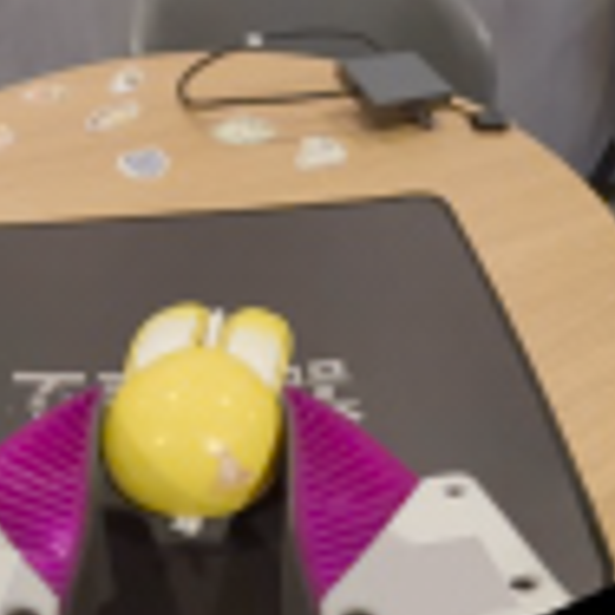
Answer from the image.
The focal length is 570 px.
[INFO] the dark mouse mat @ 75,297 distance from lens: 0.26 metres
[INFO] the surface at 35,153 depth: 0.35 metres
[INFO] estimated depth of the surface at 402,3: 0.99 metres
[INFO] distance from camera to the surface at 559,179: 0.35 metres
[INFO] closer: the surface at 441,114 or the surface at 179,264: the surface at 179,264
[INFO] nearest pick (the surface at 9,9, the surface at 251,539): the surface at 251,539
[INFO] est. distance the surface at 559,179 to the dark mouse mat @ 75,297: 0.31 metres
